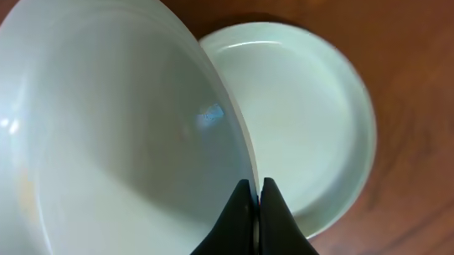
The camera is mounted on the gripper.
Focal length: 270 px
How long is the plate at [291, 79] in actual size?

17.3cm

Compared to 5.7cm, is the plate at [291, 79] wider? Write 1 for yes and 0 for no.

1

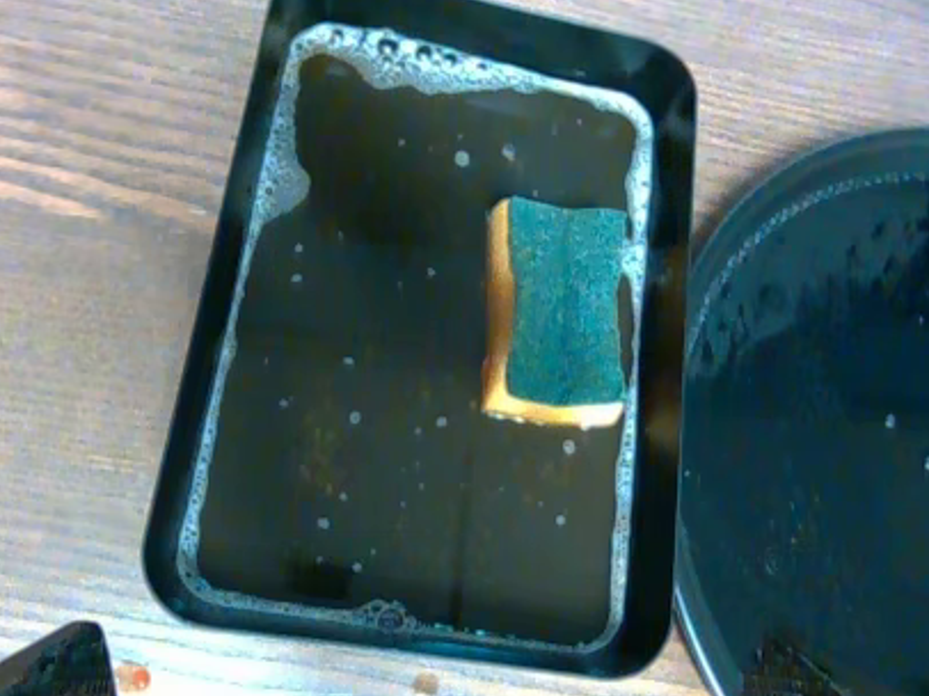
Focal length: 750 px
How long is the sponge in actual size?

9.0cm

Compared to 10cm, is the sponge wider? Write 1 for yes and 0 for no.

0

